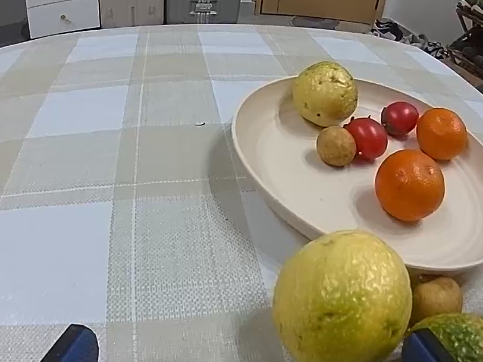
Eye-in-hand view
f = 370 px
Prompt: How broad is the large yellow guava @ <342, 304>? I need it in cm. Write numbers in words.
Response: five centimetres

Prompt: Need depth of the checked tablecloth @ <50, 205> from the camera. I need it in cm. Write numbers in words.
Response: nineteen centimetres

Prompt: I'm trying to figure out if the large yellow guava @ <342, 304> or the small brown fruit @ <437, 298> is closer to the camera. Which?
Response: the large yellow guava

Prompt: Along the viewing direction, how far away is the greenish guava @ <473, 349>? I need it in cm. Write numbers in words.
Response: eleven centimetres

